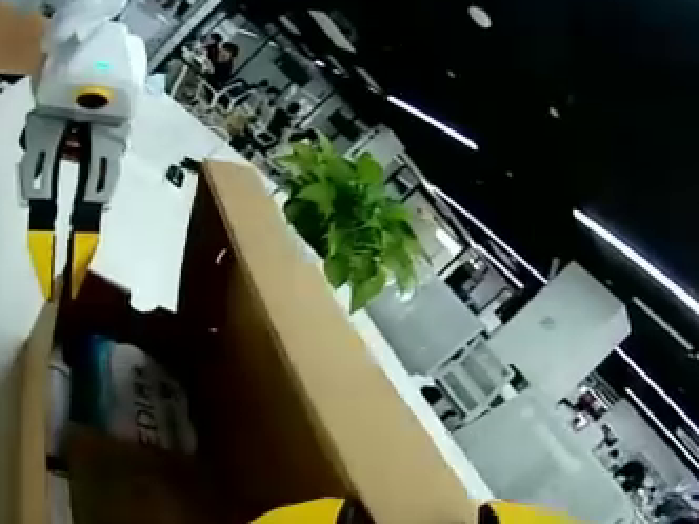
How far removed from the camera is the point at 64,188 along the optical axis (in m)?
0.533

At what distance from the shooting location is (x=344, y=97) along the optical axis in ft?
17.318

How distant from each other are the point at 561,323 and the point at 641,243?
6.387 ft

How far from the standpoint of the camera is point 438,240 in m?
5.122

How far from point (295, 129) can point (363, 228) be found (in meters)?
4.808

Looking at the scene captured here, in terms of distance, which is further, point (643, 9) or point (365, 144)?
point (365, 144)

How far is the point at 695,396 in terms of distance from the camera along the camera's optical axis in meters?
3.831

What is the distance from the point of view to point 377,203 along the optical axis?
0.850 m

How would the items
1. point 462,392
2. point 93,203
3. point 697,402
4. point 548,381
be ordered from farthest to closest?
point 548,381, point 697,402, point 462,392, point 93,203

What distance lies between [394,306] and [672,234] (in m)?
2.509

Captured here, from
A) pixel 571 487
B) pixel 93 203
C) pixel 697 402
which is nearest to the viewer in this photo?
pixel 93 203

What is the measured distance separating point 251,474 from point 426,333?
1.820m

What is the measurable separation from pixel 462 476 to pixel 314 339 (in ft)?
2.812

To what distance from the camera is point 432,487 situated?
11.7 centimetres

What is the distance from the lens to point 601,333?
490.7cm

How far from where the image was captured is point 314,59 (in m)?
5.198

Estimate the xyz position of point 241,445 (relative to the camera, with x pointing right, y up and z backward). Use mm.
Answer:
(-74, -118, -267)

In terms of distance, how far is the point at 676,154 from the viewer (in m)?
2.253

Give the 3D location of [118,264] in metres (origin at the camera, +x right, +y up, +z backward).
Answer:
(-0.300, 0.004, -0.521)

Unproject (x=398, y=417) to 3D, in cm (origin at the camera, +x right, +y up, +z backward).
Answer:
(1.6, -5.2, -14.1)

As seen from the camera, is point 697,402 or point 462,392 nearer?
point 462,392

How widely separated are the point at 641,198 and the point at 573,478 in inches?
115.23

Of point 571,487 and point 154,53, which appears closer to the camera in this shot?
point 571,487
